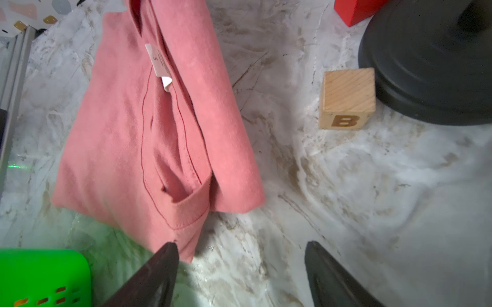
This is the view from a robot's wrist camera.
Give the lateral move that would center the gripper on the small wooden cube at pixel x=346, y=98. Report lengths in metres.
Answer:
0.066 m right or so.
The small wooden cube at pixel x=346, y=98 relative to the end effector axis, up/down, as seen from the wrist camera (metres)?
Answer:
Approximately 0.067 m up.
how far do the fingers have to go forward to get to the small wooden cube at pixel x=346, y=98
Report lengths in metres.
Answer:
Approximately 0.053 m.
